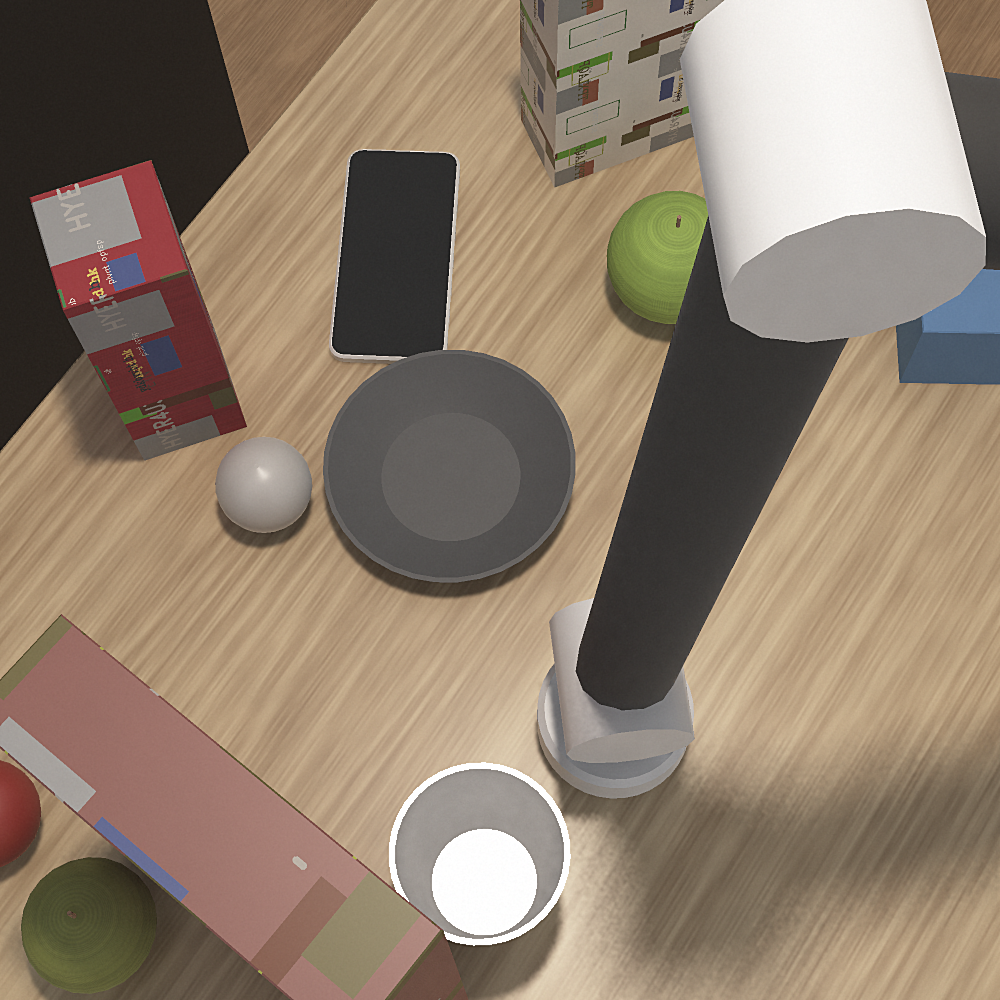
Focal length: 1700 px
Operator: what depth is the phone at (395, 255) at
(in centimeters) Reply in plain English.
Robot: The camera depth at the phone at (395, 255) is 108.3 centimeters.
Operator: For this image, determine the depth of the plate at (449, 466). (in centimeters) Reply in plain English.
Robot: The plate at (449, 466) is at a depth of 103.3 centimeters.
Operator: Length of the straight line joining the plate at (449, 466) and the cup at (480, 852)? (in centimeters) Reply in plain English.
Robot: A string stretched from the plate at (449, 466) to the cup at (480, 852) would measure 23.4 centimeters.
